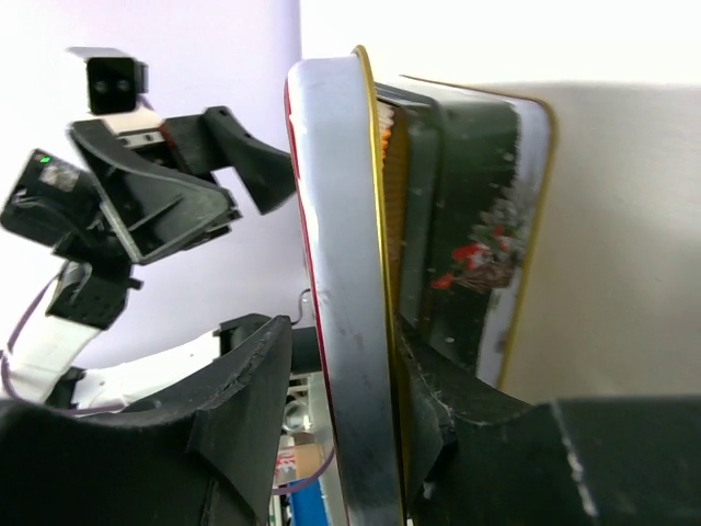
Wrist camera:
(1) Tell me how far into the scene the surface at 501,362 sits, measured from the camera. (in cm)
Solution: Maybe 19.0 cm.
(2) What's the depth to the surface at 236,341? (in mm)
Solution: Roughly 545 mm.
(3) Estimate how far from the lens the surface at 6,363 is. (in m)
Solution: Somewhere near 0.481 m.
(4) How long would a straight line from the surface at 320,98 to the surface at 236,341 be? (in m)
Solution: Looks like 0.491 m.
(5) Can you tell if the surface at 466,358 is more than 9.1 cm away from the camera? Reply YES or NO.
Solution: YES
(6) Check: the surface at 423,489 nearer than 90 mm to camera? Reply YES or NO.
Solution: YES
